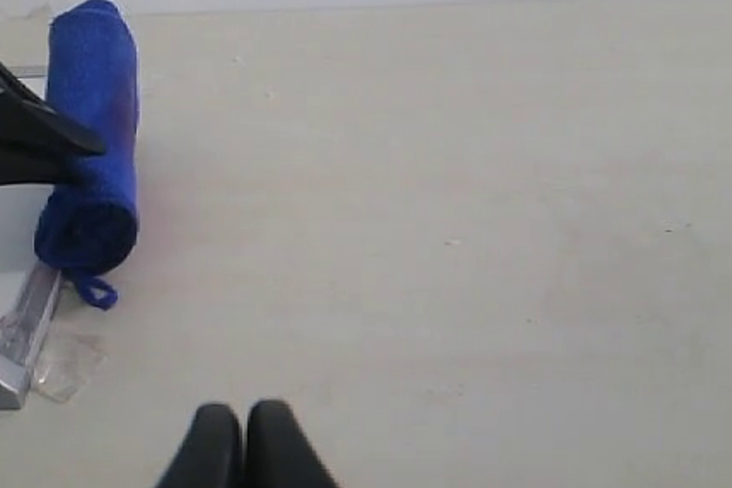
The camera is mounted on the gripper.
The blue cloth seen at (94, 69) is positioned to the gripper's left.
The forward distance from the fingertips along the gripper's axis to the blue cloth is 34.3 cm.
